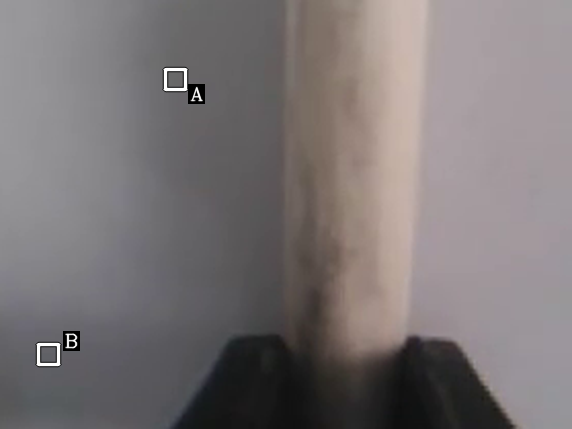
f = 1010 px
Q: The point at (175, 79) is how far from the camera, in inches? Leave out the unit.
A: 4.7
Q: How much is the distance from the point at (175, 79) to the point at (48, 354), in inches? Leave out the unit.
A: 1.7
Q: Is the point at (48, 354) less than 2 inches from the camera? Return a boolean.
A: False
